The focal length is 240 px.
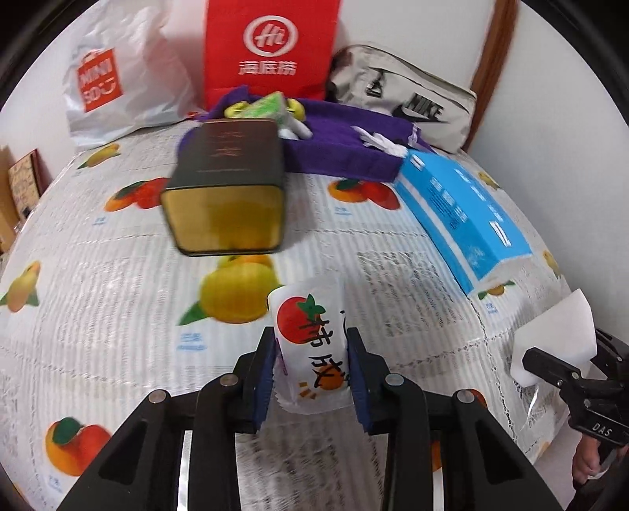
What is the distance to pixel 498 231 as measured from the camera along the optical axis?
0.160 metres

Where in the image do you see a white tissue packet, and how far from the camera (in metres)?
(311, 346), 0.105 metres

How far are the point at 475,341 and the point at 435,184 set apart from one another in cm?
14.9

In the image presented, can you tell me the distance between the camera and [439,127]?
0.390 m

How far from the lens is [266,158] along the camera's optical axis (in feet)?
0.475

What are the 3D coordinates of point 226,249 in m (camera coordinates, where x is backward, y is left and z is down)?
(-0.169, 0.061, -0.017)

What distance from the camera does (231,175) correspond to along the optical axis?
0.422 feet

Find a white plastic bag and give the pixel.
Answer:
(114, 83)

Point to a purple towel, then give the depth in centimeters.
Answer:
[338, 149], 23.4 centimeters

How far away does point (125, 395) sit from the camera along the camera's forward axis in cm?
9.8

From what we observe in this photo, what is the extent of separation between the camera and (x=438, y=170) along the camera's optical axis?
205mm

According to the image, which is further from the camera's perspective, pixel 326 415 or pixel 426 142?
pixel 426 142

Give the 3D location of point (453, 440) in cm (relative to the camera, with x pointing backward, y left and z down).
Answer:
(-5.3, -4.6, 5.4)

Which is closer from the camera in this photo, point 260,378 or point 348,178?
point 260,378

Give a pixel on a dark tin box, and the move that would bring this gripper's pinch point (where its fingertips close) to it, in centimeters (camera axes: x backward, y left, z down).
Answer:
(228,189), offset (0.4, 4.7, -8.3)

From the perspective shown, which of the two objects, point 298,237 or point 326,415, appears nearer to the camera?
point 326,415

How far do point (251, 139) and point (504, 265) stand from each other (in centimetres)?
22.9

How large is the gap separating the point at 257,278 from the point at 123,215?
6.22 inches

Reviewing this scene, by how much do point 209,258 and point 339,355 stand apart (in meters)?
0.118

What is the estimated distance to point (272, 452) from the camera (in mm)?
101

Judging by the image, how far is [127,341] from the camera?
4.64 inches
